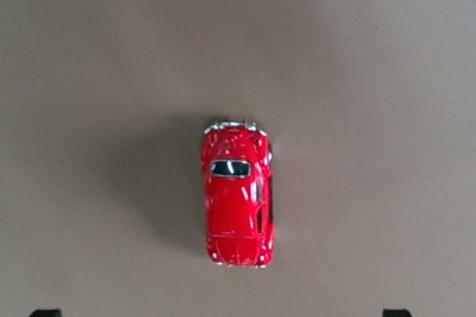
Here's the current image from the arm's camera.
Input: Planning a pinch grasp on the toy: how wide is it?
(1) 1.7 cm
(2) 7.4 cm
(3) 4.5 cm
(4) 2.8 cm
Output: 3
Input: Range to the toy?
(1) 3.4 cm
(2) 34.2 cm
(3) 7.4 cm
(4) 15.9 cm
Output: 2
